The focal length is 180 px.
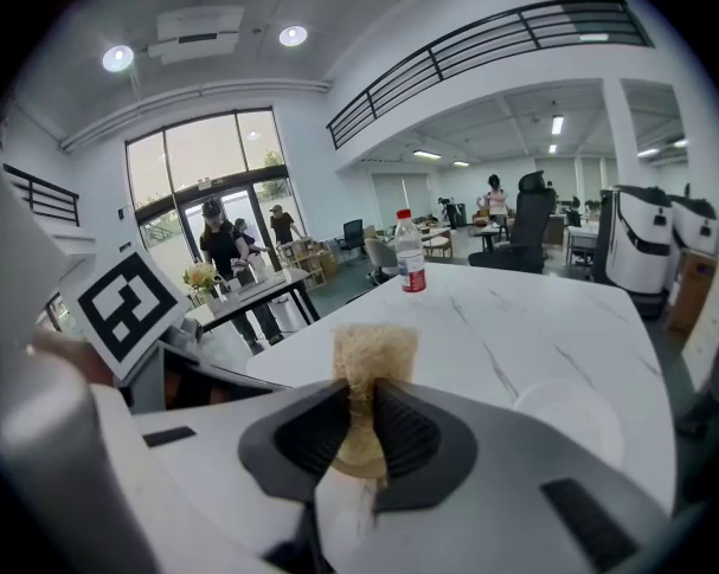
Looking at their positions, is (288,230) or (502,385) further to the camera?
(288,230)

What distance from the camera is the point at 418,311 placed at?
0.40 meters

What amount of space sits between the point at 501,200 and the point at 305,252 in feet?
11.28

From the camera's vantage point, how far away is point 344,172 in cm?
430.0

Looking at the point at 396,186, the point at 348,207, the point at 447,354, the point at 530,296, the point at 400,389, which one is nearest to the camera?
the point at 400,389

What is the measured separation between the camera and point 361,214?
15.655 feet

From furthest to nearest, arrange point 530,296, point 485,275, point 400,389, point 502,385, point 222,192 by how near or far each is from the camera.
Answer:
point 222,192
point 485,275
point 530,296
point 502,385
point 400,389

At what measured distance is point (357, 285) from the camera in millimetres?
2913

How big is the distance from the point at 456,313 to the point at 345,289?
8.400ft

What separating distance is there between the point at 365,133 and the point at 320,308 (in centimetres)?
358.8

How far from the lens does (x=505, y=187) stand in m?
4.55

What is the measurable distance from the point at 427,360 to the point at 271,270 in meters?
1.24

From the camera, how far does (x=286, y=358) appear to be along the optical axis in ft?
1.17

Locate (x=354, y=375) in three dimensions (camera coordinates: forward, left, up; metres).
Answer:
(0.096, 0.003, -0.051)

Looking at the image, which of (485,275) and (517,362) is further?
(485,275)

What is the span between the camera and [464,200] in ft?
18.65

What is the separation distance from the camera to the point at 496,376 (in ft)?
0.64

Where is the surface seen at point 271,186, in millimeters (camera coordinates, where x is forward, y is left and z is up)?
(3663, 2060, 2365)

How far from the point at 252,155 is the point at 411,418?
5.05 metres

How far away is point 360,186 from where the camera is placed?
183.00 inches

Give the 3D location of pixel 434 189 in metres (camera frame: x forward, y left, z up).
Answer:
(6.333, -2.958, 3.900)

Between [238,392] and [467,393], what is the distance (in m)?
0.25

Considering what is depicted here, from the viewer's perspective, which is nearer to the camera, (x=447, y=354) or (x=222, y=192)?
(x=447, y=354)
